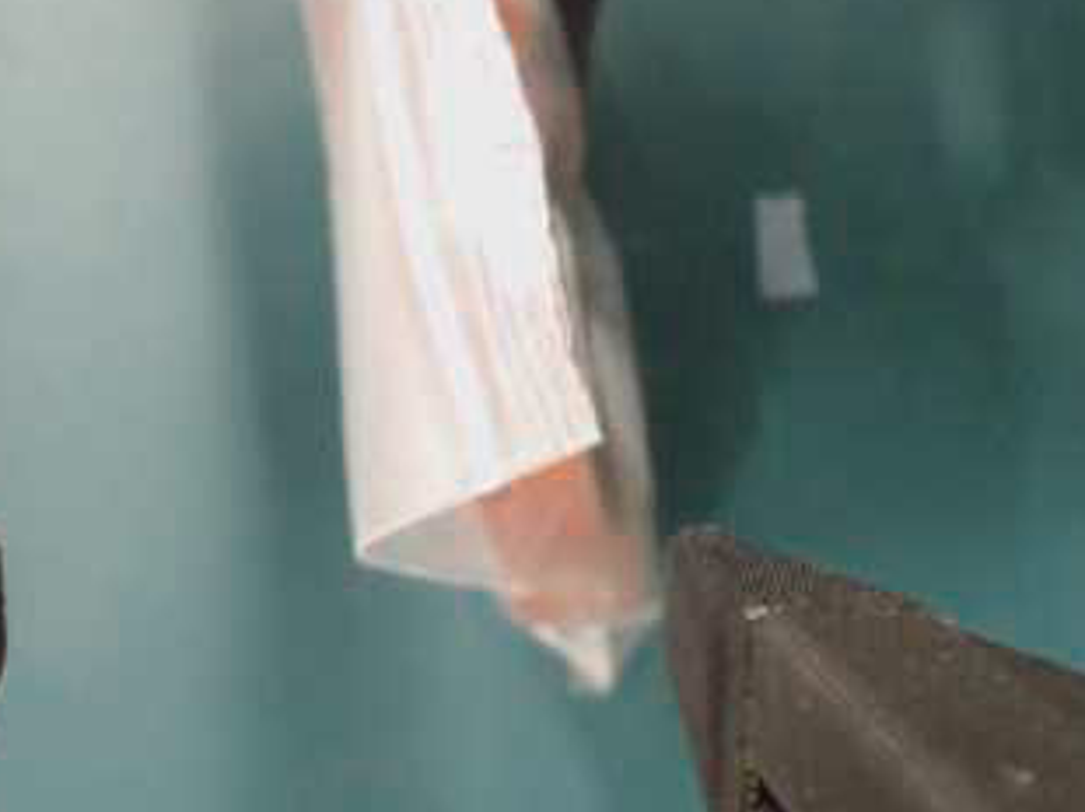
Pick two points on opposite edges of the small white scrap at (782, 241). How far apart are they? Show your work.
Physical size ≈ 2.0 cm
Endpoints: (779, 192), (787, 304)
Size in the image = √((787 - 779)² + (304 - 192)²) = 112 px
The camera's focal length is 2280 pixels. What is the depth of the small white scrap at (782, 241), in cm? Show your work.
Distance from the camera = focal length × physical size / size in the image = 2280 × 2.0 / 112 = 40.7 cm
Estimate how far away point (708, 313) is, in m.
0.39
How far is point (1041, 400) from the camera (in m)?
0.38
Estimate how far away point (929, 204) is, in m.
0.39
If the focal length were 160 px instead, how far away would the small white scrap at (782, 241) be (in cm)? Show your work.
Distance from the camera = focal length × physical size / size in the image = 160 × 2.0 / 112 = 2.9 cm
